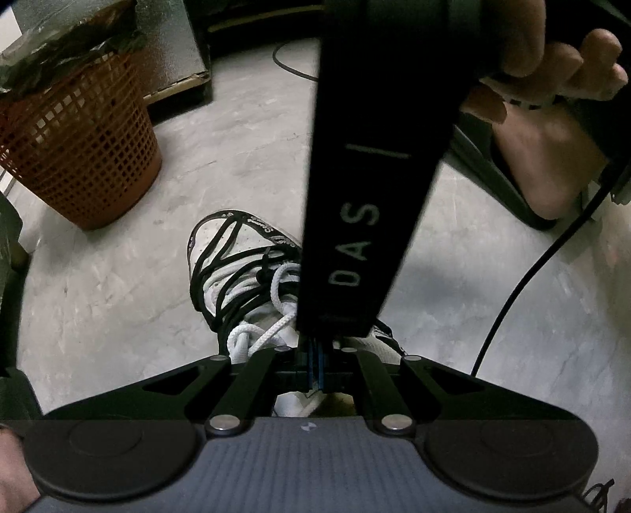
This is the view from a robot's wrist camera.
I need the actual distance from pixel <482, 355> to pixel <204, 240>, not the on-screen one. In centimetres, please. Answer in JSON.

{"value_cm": 27.6}

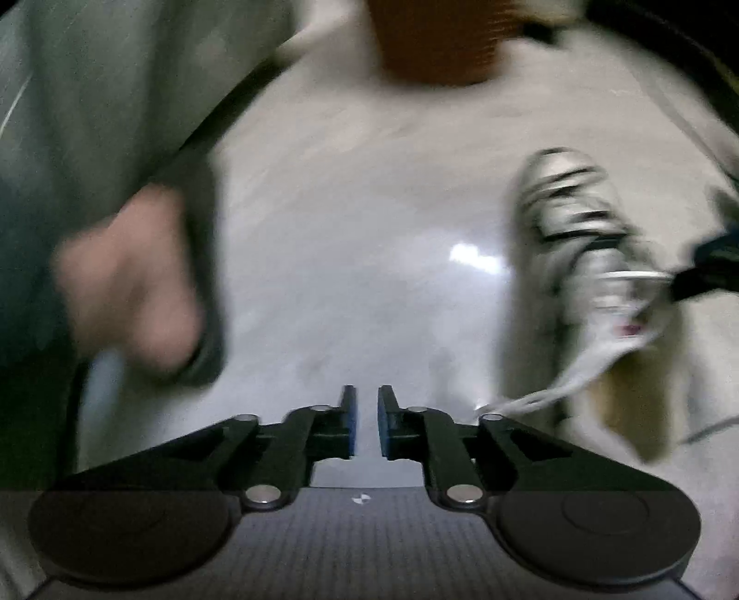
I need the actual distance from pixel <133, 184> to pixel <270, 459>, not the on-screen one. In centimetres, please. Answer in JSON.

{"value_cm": 30.1}

